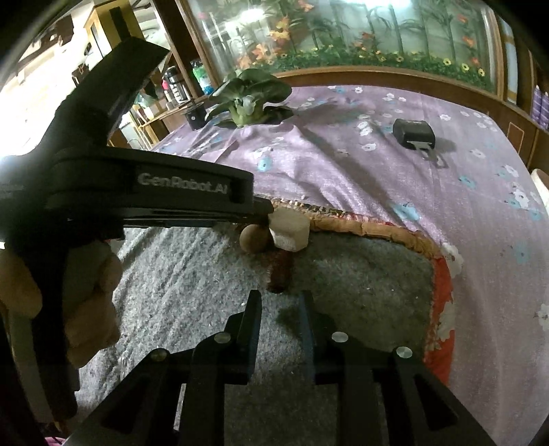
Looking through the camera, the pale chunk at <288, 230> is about 13.5 cm away.
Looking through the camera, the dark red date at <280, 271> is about 14.2 cm away.
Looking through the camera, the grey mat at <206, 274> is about 16.3 cm away.
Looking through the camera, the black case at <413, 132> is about 18.7 cm away.
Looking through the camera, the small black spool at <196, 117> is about 45.9 cm away.
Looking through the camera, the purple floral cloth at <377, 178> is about 18.4 cm away.
